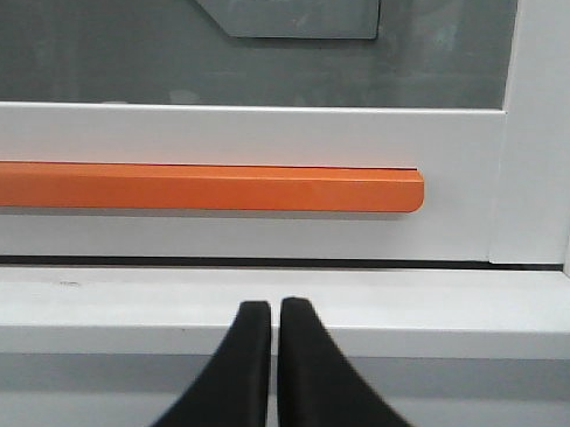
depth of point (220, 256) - 37 centimetres.
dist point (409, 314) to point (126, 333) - 16 centimetres.
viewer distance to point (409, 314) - 33 centimetres.
